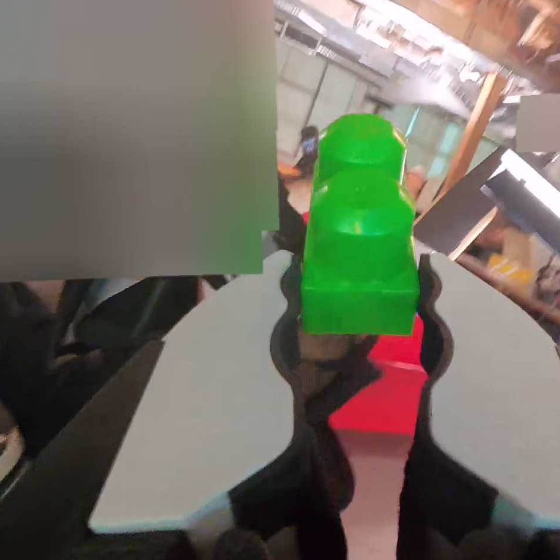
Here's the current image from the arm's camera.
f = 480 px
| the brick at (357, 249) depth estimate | 0.12 m |
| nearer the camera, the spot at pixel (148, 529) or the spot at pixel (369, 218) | The spot at pixel (148, 529) |
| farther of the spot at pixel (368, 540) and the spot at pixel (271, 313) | The spot at pixel (368, 540) |
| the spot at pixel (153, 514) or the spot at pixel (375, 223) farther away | The spot at pixel (375, 223) |
